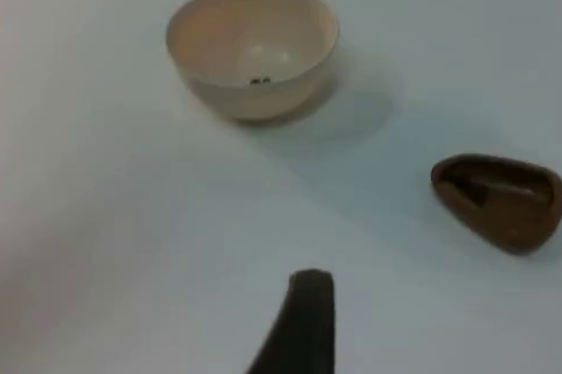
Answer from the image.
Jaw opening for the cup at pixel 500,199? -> Something like 9.0 centimetres.
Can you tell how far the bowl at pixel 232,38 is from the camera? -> I'd say 64.5 centimetres.
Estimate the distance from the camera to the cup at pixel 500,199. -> Somewhere near 52.1 centimetres.
